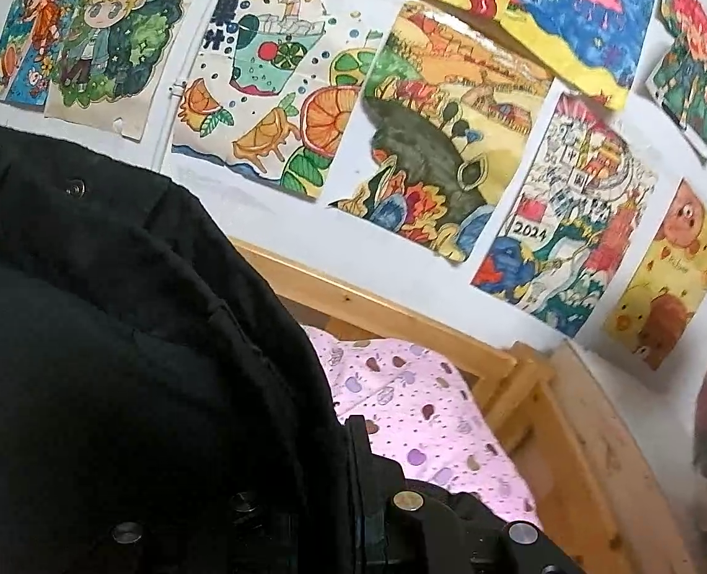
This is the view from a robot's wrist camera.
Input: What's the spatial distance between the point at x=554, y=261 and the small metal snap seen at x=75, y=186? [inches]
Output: 25.6 inches
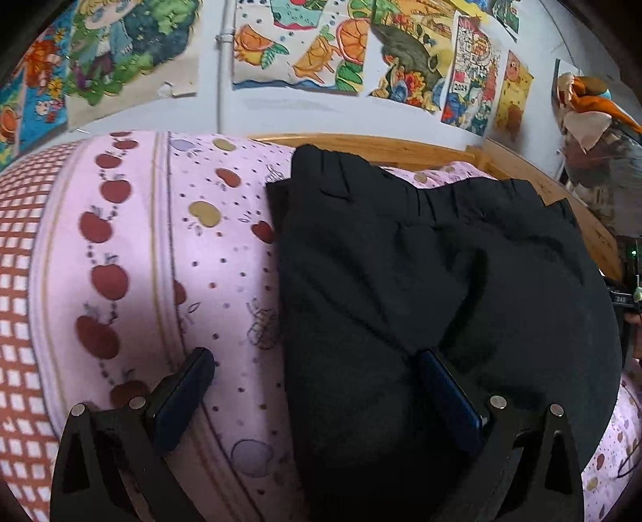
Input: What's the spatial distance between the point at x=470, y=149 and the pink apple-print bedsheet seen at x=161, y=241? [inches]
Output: 31.7 inches
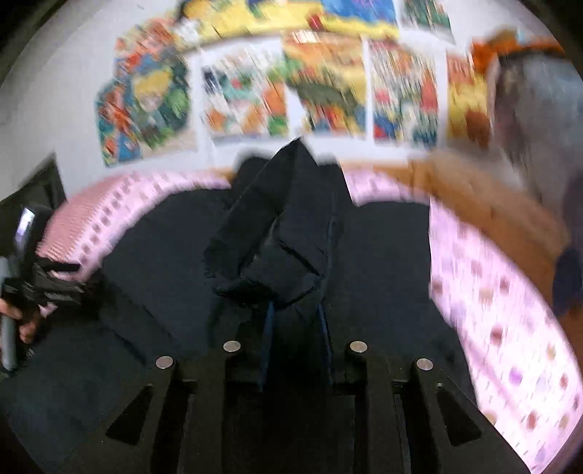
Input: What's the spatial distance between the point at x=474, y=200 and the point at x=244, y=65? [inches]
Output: 29.8 inches
